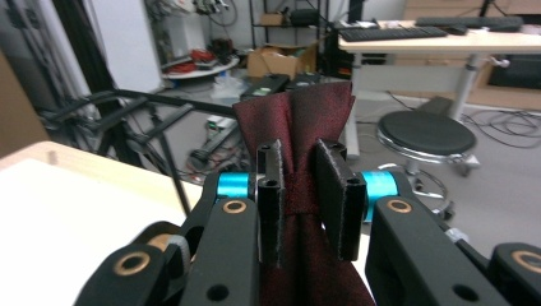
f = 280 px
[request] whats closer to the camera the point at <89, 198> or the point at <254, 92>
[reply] point at <89, 198>
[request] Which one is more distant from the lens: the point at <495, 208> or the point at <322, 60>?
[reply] point at <322, 60>
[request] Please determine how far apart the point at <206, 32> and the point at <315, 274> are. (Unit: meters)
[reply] 3.47
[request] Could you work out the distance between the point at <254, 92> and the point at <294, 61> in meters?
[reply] 0.97
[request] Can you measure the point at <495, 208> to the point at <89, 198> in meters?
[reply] 1.51
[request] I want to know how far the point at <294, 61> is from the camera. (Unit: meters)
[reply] 2.34
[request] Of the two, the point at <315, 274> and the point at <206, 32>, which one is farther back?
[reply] point at <206, 32>
